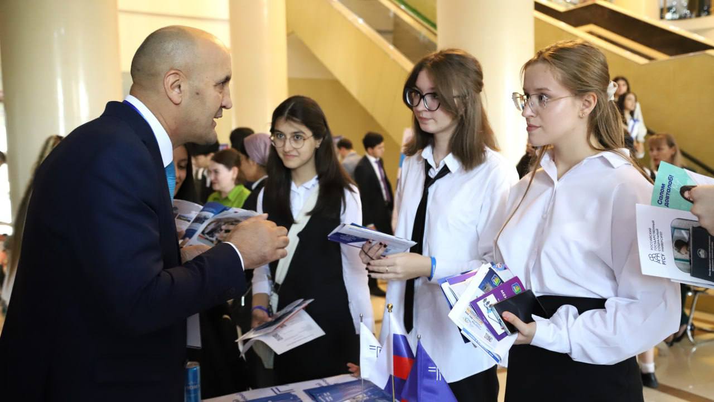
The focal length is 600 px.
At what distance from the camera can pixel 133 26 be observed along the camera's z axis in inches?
438

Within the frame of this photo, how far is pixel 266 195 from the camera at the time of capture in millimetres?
3119

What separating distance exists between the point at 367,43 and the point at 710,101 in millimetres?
5926

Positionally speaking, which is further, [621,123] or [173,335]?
[621,123]

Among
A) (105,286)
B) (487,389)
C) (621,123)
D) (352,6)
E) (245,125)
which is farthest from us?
(352,6)

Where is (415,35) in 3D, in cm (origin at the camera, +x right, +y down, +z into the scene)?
(116, -330, 1202)

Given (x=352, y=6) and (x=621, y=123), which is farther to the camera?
(x=352, y=6)

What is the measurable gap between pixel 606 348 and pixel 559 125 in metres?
0.68

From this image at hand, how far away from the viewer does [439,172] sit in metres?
2.49

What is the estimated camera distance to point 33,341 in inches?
58.5

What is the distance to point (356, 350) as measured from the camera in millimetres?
2869

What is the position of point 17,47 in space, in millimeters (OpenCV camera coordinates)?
(-2368, -1070, 4195)

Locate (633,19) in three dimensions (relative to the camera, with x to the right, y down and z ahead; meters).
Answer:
(5.19, -3.40, 11.29)

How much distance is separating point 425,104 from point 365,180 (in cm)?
568

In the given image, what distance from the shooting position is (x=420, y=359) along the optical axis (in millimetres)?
1740

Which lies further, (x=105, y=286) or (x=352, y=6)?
(x=352, y=6)

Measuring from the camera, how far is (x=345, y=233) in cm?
211

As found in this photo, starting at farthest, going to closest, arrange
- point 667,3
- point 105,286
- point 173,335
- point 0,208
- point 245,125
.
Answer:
point 667,3 > point 245,125 > point 0,208 > point 173,335 > point 105,286

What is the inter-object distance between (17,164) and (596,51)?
4010mm

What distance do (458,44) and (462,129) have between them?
3694 millimetres

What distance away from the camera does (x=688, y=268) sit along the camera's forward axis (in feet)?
4.92

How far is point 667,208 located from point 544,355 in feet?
2.01

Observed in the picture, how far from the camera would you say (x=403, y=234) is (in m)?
2.57
